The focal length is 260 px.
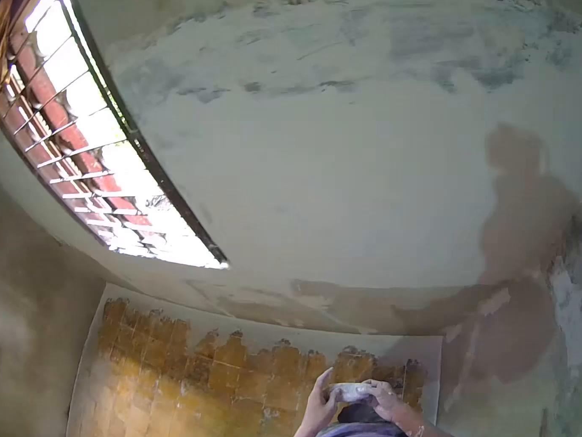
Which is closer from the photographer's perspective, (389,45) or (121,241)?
(389,45)

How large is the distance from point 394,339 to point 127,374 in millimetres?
1963

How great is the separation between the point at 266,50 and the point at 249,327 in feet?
5.46

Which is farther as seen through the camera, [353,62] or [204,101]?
[204,101]

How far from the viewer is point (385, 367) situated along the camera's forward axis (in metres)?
1.32

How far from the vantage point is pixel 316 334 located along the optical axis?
156.7 centimetres

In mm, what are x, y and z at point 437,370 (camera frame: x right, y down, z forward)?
(904, 949, 1227)

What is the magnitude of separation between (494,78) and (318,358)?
1.58 m

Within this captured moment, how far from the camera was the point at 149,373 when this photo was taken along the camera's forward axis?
143.5 cm

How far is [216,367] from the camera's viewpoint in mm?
1489

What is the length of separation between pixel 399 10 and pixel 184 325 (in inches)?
79.25

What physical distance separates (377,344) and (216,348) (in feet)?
3.52

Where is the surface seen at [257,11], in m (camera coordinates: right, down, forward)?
(-0.043, -0.255, 0.246)

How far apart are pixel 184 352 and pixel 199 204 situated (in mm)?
1473

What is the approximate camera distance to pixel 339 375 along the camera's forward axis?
1.34 meters

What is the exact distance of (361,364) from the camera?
137.0 centimetres

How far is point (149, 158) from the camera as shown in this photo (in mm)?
551

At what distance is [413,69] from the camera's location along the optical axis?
10.83 inches

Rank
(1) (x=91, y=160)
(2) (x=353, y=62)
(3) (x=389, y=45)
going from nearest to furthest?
(3) (x=389, y=45) → (2) (x=353, y=62) → (1) (x=91, y=160)

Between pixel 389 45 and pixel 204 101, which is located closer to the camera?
pixel 389 45

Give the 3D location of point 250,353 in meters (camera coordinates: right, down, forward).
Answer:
(-0.264, 0.862, 1.503)

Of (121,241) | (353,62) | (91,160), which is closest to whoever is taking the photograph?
(353,62)

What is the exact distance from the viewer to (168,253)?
39.66 inches
